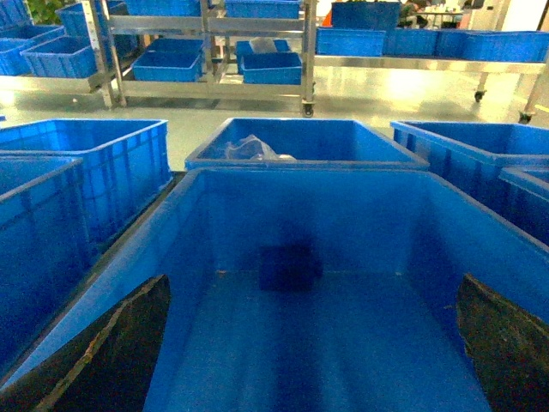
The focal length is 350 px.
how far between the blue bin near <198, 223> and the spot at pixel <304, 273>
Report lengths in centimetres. Approximately 15.4 cm
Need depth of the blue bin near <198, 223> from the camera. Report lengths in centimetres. Approximately 42.4 cm
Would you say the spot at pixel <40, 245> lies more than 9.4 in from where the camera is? Yep
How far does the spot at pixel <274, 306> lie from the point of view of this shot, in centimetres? Approximately 44.5 cm
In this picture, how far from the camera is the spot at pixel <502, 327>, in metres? Approximately 0.081 m
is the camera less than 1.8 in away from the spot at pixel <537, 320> Nope
